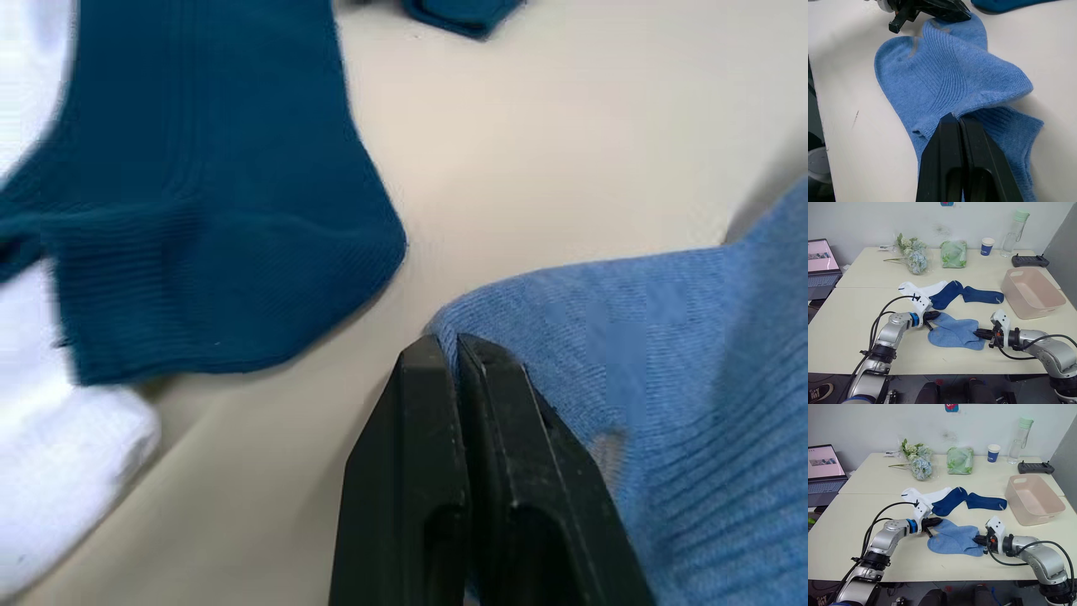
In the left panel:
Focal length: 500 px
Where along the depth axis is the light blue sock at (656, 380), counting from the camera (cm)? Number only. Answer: 10.0
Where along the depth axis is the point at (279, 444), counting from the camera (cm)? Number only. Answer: 9.4
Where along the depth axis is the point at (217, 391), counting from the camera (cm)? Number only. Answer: 9.9
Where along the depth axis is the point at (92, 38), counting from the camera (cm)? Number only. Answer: 14.1
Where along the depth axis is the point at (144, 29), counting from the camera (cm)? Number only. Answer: 14.5
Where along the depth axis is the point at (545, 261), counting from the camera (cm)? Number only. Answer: 12.1
